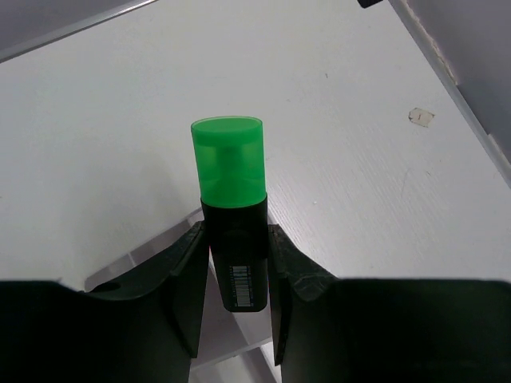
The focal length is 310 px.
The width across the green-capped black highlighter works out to 0.026 meters.
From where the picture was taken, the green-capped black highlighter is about 0.109 meters away.
